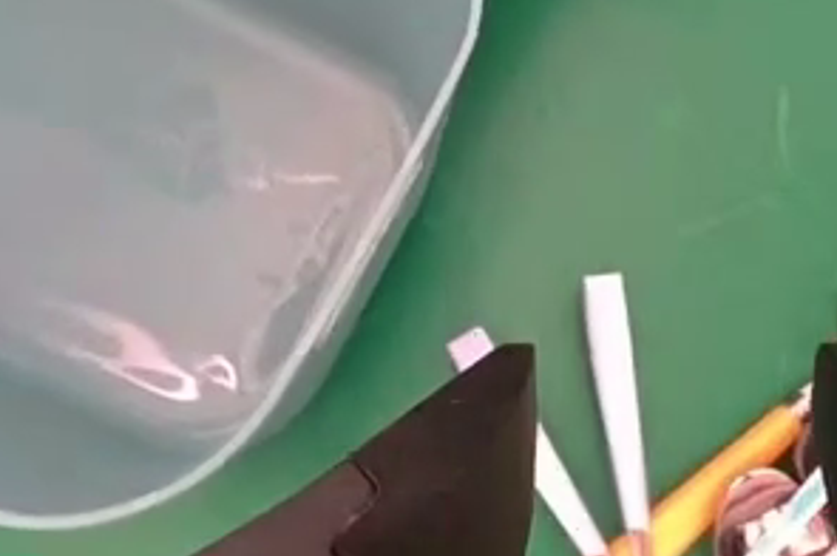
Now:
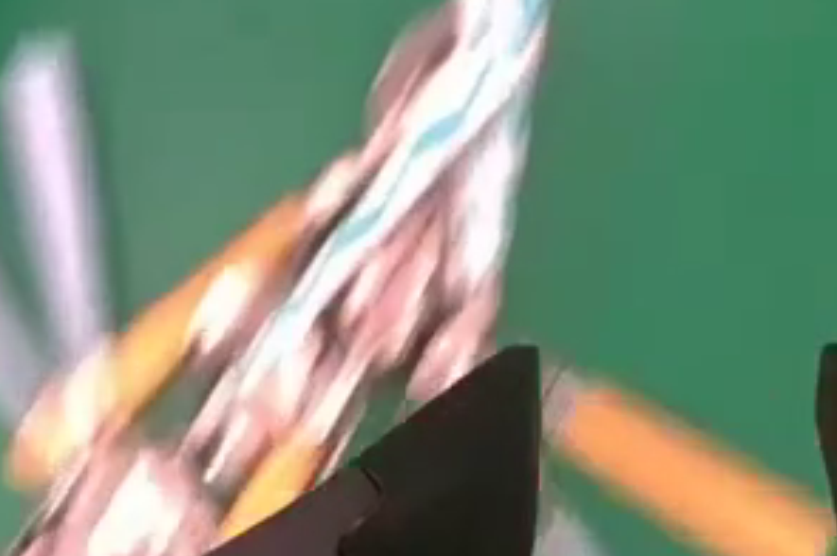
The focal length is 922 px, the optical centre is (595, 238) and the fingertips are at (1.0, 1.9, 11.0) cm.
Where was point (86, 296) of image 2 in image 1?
[636, 479]
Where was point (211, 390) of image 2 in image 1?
out of view
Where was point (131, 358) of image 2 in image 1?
[666, 530]
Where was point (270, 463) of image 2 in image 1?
out of view
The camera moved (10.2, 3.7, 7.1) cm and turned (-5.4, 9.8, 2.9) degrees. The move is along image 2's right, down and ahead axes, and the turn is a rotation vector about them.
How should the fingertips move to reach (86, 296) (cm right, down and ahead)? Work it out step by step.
In image 1: (636, 479)
Lens distortion: small
Corrected for the turn = (636, 479) rotated by (5.4, -9.8, -2.9) degrees = (488, 391)
Shift in x = 488 - 86 = 402 px
Pixels from centre = 488 - 595 = -107 px
Depth = (focal length × move right - pixels from centre × move ahead) / shift = (922 × 10.2 - (-107) × 7.1) / 402 = (9404.4 - (-759.7)) / 402 = 10164.1 / 402 = 25.3 cm
Right of the camera = (x - centre x) × depth / focal length = (86 - 595) × 25.3 / 922 = -14.0 cm
Down from the camera = (y - centre y) × depth / focal length = (296 - 238) × 25.3 / 922 = 1.6 cm
From the fingertips = (right, down, depth) - fingertips = (-14.0, 1.6, 25.3) - (1.0, 1.9, 11.0) = (-15.0, -0.3, 14.3) cm
Is that point where the fingertips would close? no
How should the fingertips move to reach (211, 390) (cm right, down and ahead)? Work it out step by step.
In image 1: out of view, so can't triangulate
Depth by eye ≈ 25.4 cm
Right of the camera = (x - centre x) × depth / focal length = (211 - 595) × 25.4 / 922 = -10.6 cm
Down from the camera = (y - centre y) × depth / focal length = (390 - 238) × 25.4 / 922 = 4.2 cm
From the fingertips = (right, down, depth) - fingertips = (-10.6, 4.2, 25.4) - (1.0, 1.9, 11.0) = (-11.6, 2.3, 14.4) cm
Is that point where the fingertips would close? no
